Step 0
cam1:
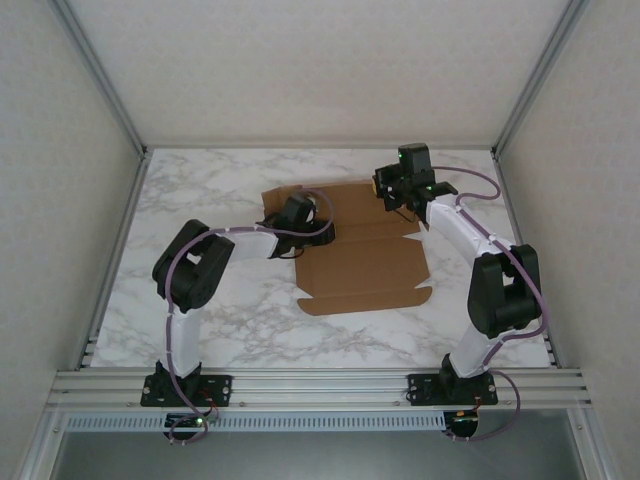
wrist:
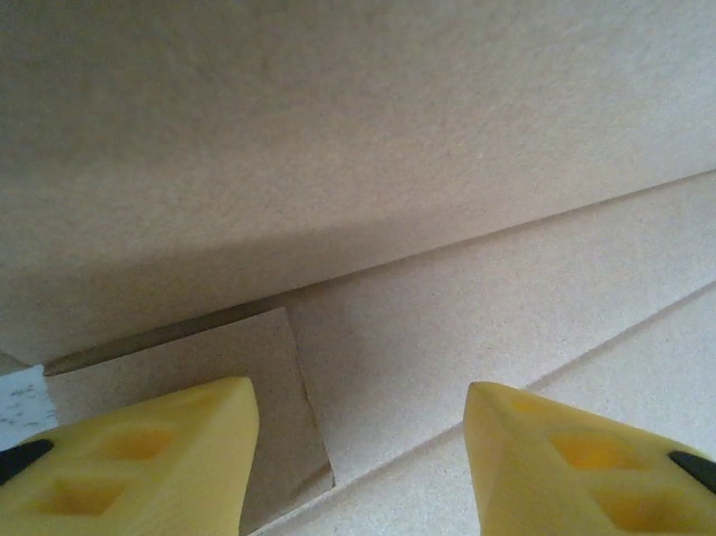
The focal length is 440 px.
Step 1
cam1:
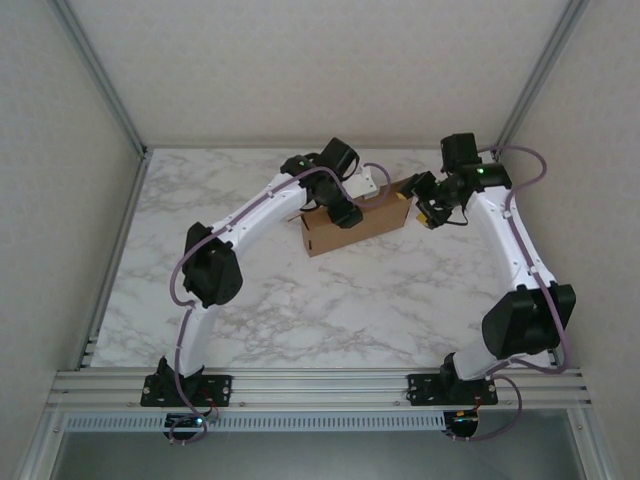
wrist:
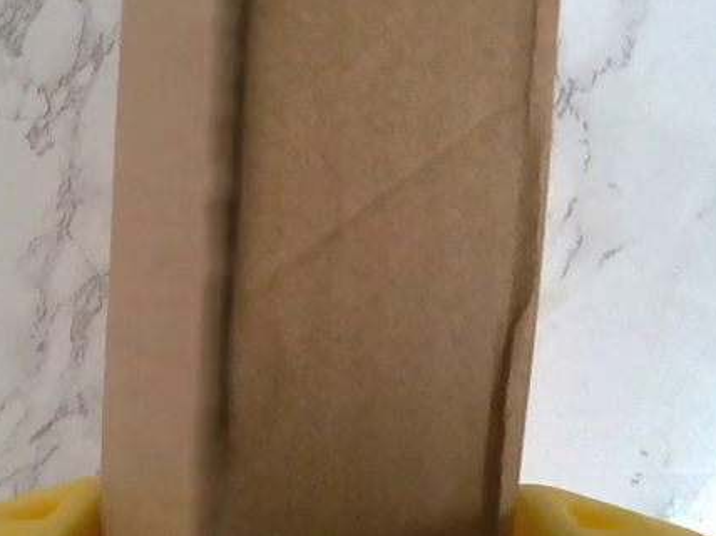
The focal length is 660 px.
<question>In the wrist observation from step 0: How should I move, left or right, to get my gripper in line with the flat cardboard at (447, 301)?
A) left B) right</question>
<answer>B)</answer>
